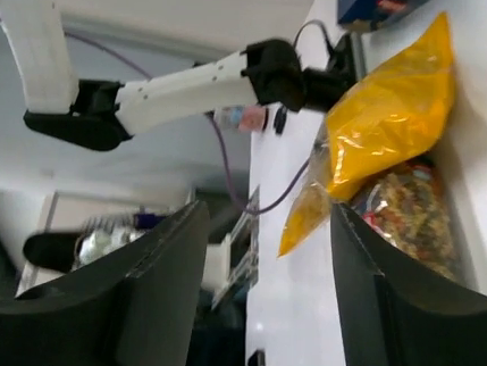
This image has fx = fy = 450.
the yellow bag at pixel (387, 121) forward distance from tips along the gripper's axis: 18.4 centimetres
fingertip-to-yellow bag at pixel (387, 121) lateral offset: 9.1 centimetres right
